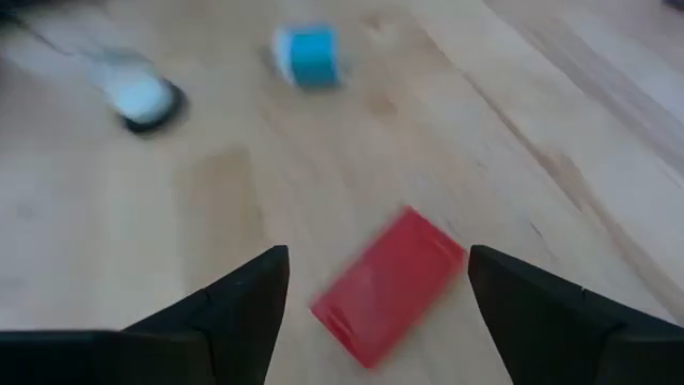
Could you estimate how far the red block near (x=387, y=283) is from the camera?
0.138 m
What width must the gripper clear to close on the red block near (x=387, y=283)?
0.034 m
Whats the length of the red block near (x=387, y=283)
0.060 m
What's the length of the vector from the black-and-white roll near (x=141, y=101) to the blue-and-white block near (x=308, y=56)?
0.113 m
